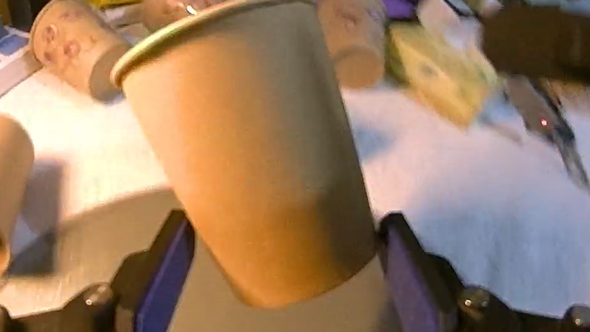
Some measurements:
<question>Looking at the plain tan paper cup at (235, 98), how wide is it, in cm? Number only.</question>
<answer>4.9</answer>
